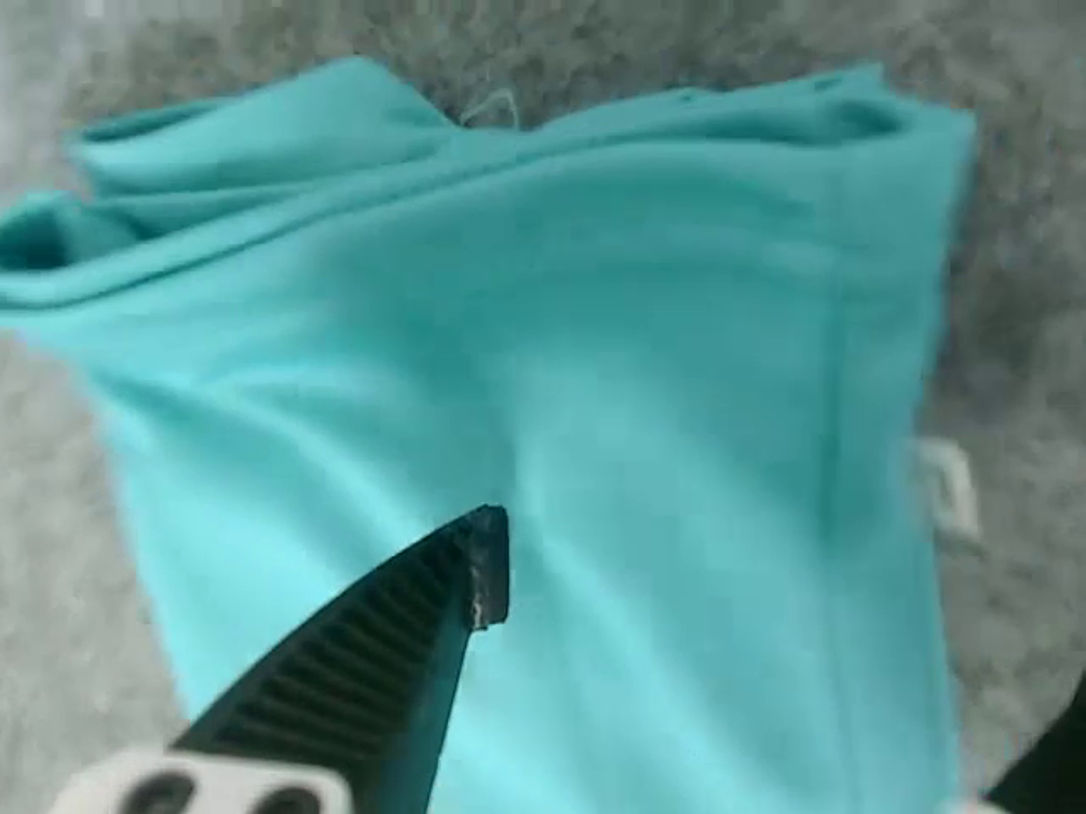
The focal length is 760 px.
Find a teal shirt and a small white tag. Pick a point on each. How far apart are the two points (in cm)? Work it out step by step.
Teal shirt: pixel (352, 317), depth ≈ 13.5 cm
Small white tag: pixel (944, 473), depth ≈ 13.8 cm
Offset in the image plane ≈ 11.0 cm
Depth offset = 13.8 - 13.5 = 0.3 cm
Distance = √(offset in the image plane² + depth offset²) = √(11.0² + 0.3²) = 11.0 cm
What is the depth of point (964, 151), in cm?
12.2
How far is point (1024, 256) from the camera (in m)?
0.127
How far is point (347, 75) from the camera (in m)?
0.132
